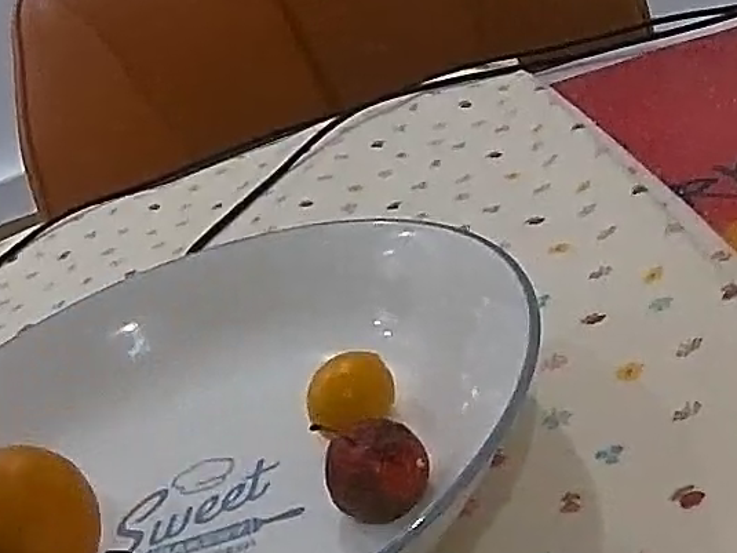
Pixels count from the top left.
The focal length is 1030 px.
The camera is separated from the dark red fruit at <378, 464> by 237 mm.
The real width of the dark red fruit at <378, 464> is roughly 24 mm.
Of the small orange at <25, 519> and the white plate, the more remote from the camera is the white plate.
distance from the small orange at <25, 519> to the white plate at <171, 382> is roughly 98 mm
